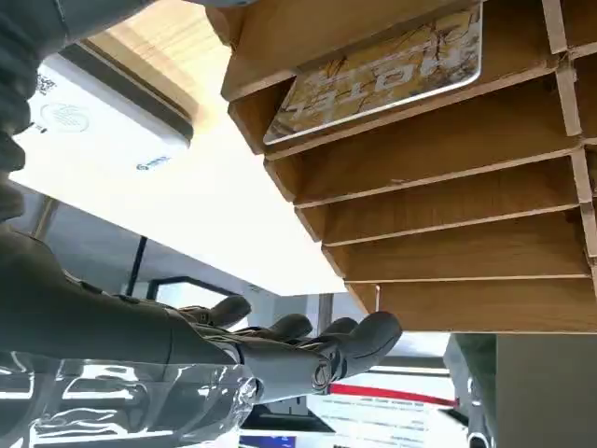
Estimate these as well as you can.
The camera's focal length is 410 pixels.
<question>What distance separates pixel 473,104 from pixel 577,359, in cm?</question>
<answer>20.4 centimetres.</answer>
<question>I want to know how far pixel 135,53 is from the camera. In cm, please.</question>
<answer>23.7 centimetres.</answer>
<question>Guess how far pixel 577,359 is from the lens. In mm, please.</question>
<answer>251 millimetres.</answer>
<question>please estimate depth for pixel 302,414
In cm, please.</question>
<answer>143.8 centimetres.</answer>
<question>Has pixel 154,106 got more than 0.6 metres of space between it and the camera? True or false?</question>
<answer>False.</answer>
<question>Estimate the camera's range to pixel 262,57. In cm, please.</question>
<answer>13.5 centimetres.</answer>
